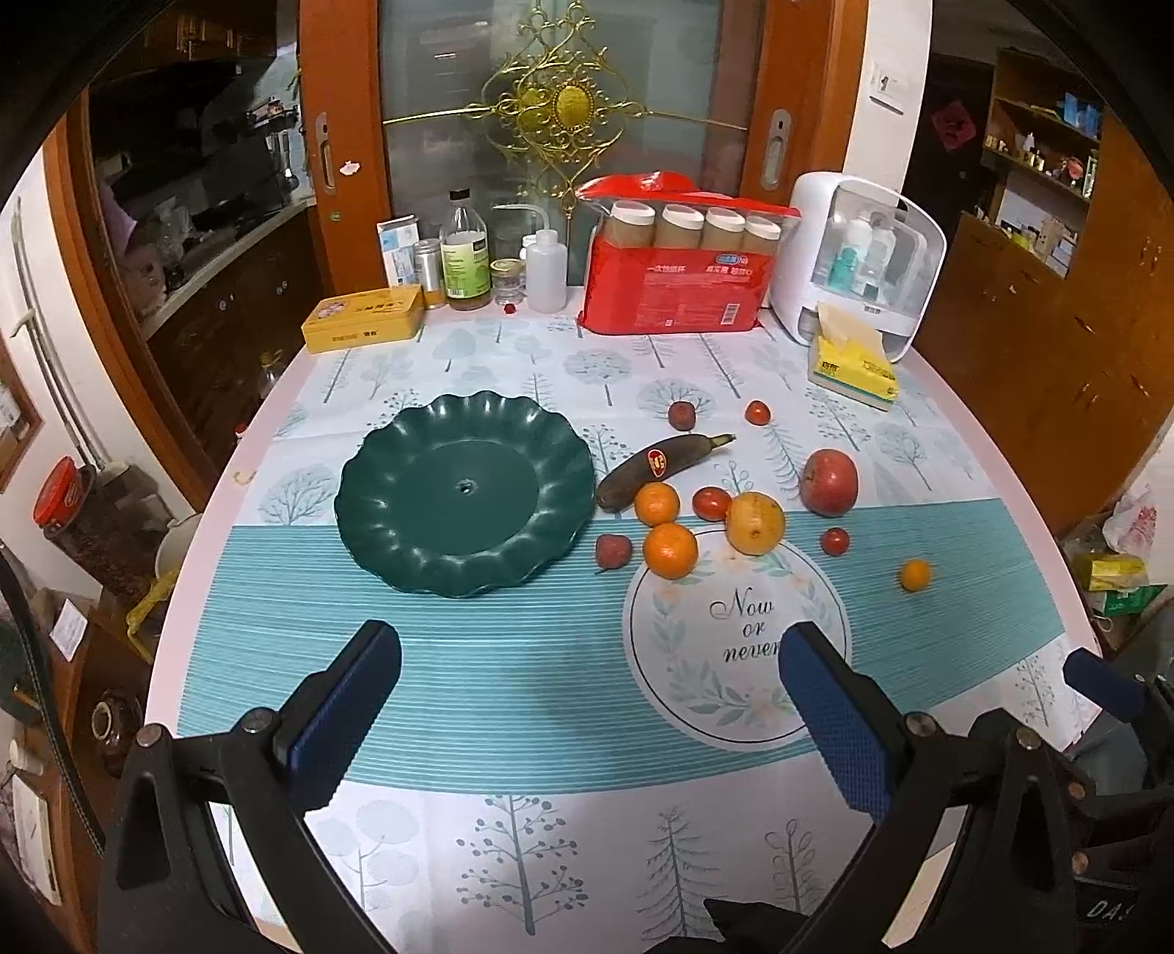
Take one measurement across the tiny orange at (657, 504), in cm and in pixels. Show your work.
True size ~ 4.0 cm
Edge pixels: (634, 504), (679, 504)
Size in the image = 679 - 634 = 45 px
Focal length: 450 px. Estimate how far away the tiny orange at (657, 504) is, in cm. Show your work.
Distance = focal length * true size / size in the image = 450 * 4.0 / 45 = 40.0 cm
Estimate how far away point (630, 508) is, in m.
0.415
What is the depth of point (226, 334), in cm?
111.2
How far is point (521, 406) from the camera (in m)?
0.466
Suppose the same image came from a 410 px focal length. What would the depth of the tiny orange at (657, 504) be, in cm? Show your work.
Distance = focal length * true size / size in the image = 410 * 4.0 / 45 = 36.4 cm
